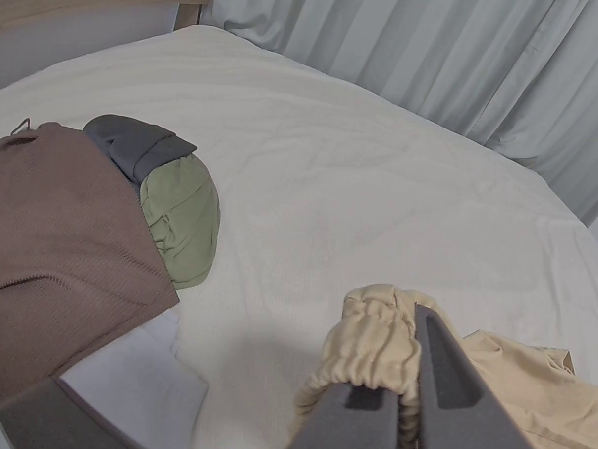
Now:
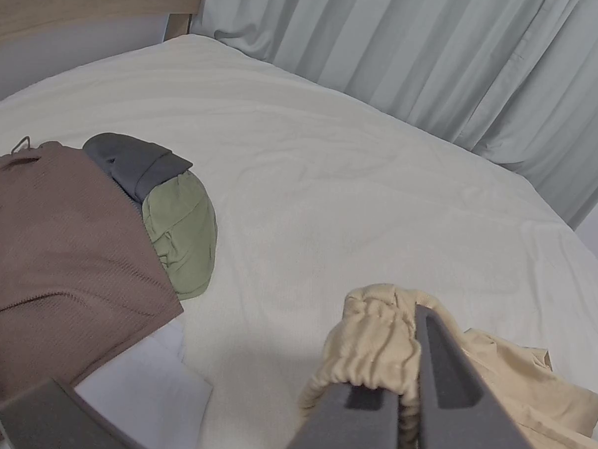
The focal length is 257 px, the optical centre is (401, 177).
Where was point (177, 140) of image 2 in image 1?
[181, 124]
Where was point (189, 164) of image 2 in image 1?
[193, 148]
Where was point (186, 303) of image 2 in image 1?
[182, 292]
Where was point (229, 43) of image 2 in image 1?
[238, 33]
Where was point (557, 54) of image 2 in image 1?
[572, 47]
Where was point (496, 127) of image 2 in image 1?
[510, 121]
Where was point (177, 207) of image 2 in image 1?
[177, 189]
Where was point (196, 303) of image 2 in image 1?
[195, 292]
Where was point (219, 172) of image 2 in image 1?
[225, 157]
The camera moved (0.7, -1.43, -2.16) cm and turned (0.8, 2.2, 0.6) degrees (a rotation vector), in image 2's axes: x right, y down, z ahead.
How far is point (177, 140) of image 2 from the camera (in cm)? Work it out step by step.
In image 1: (181, 124)
Lens distortion: too large to triangulate
Depth by eye ≈ 34.3 cm
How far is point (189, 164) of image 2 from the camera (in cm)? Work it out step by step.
In image 1: (193, 148)
Lens distortion: too large to triangulate
Depth by eye ≈ 28.9 cm
